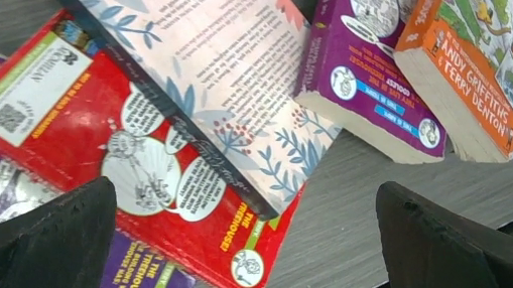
**Question:** Is the orange book near (x=470, y=49) on the gripper's right or left side?
**Answer:** right

**Question:** Quick one: fingertip distance to the red book near (x=60, y=114)? Measure in centimetres. No need to be exact.
**Answer:** approximately 14 cm

**Question:** Straight-line distance, gripper fingertips to the purple book near (x=354, y=89)? Measure in centimetres. No need to be exact.
**Answer:** approximately 17 cm

**Question:** Depth estimate for the orange book near (x=470, y=49), please. Measure in centimetres. No need to be exact.
**Answer:** approximately 32 cm

